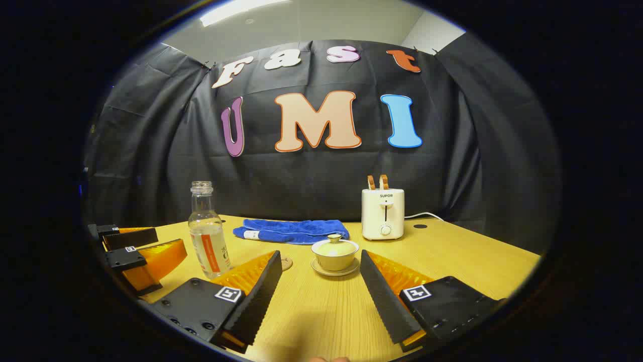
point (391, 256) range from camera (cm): 32.6
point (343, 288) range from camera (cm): 21.9
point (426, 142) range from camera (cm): 59.4
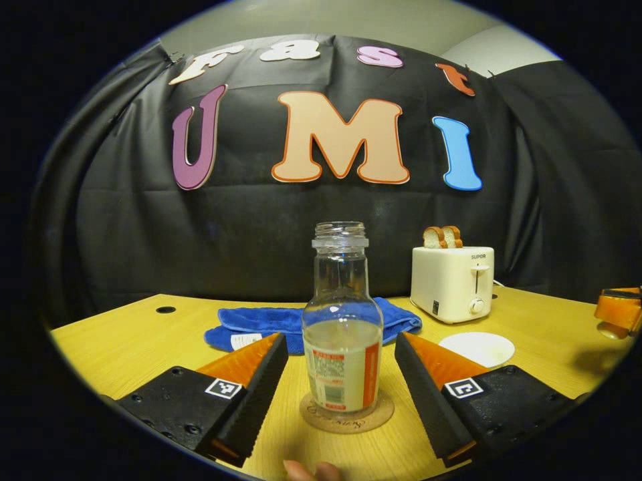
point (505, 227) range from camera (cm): 48.6
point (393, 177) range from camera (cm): 48.8
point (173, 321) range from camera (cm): 33.7
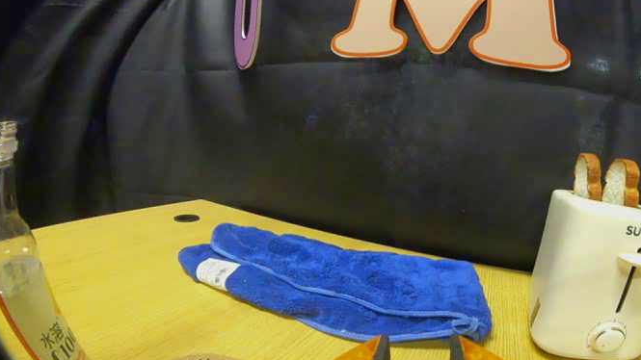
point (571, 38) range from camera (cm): 30.0
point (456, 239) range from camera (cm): 45.3
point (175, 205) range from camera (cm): 76.2
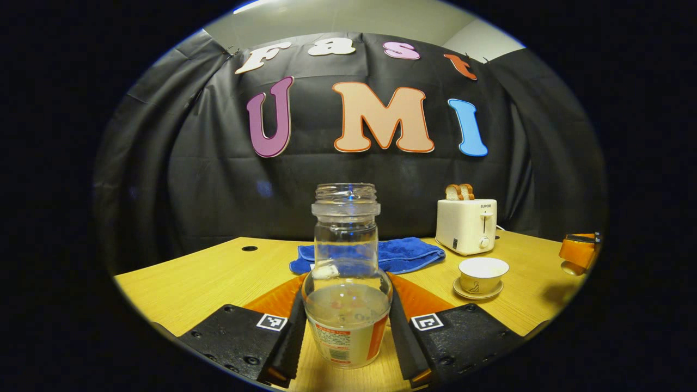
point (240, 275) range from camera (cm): 29.4
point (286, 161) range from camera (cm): 54.7
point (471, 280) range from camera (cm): 17.3
